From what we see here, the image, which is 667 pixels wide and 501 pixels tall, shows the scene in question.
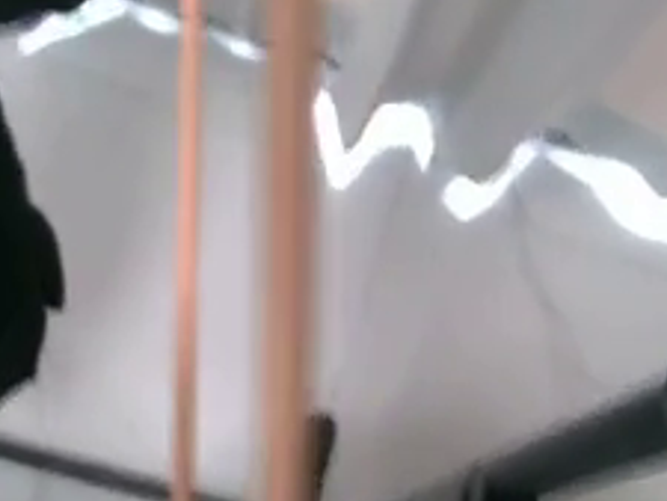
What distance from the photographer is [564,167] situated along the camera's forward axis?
1.297m

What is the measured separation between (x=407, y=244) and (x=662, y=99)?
0.333m

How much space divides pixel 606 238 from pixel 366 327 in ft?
1.152

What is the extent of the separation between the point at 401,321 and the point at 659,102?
1.265 feet

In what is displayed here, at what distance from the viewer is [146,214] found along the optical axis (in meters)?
1.146

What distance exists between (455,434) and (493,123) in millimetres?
379

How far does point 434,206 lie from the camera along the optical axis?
49.07 inches

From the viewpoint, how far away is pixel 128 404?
1061mm

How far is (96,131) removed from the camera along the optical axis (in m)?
1.168

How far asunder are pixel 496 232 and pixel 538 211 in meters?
0.063

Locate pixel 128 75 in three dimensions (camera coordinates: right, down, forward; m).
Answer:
(-0.255, -0.216, 1.197)

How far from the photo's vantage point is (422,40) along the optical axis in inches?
43.61

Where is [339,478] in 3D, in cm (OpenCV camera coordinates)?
(0.6, 26.3, 109.4)

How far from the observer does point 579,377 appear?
1.204 m

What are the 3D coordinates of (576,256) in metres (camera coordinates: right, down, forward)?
(0.307, 0.010, 1.264)

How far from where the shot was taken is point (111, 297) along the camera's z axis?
1104mm

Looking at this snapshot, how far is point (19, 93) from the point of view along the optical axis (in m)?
1.169

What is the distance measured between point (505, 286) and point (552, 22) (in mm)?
339
